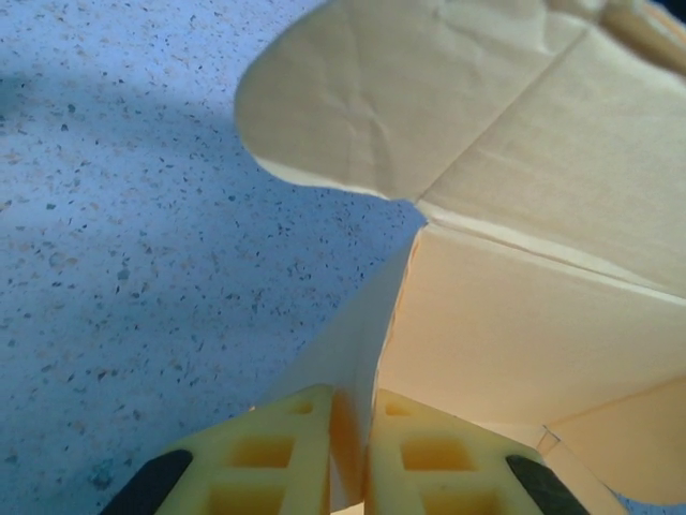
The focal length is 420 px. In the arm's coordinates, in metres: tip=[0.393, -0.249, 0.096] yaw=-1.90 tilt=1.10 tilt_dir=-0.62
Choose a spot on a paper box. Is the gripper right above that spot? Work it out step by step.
Paper box: at (525, 118)
Spot straight below the gripper: (238, 449)
Gap right in the picture ≈ -0.003 m
Gap up in the picture ≈ 0.032 m
Picture right, in the arm's axes = (cos(yaw), sin(yaw)) = (cos(-1.90), sin(-1.90)) = (-0.323, -0.946)
Picture up, in the arm's axes = (-sin(yaw), cos(yaw)) = (0.946, -0.323)
Move = gap right · picture right + gap up · picture up = -0.003 · (-0.323, -0.946) + 0.032 · (0.946, -0.323) = (0.031, -0.007) m
Goal = tip + move = (0.393, -0.249) + (0.031, -0.007) = (0.424, -0.256) m
Distance to move = √(0.031² + (-0.007)²) = 0.032 m
Lined up (within 0.02 m)? 0.032 ≥ 0.02, so no
